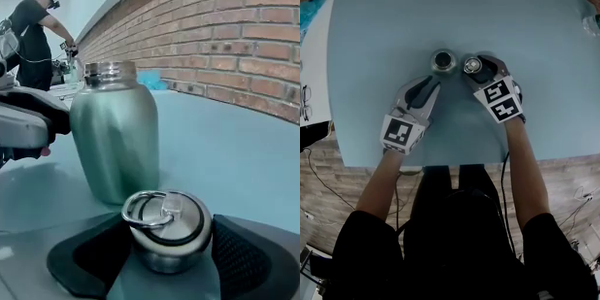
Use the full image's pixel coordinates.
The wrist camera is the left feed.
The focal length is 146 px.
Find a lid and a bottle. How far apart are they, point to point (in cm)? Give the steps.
Lid: at (167, 228), depth ≈ 7.1 cm
Bottle: at (114, 141), depth ≈ 9.5 cm
Gap across the image ≈ 5.9 cm
Depth gap = 9.5 - 7.1 = 2.4 cm
Distance = sqrt(gap across the image^2 + depth gap^2) = sqrt(5.9^2 + 2.4^2) = 6.4 cm
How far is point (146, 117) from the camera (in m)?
0.100
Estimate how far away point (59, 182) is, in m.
0.151
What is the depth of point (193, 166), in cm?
19.2
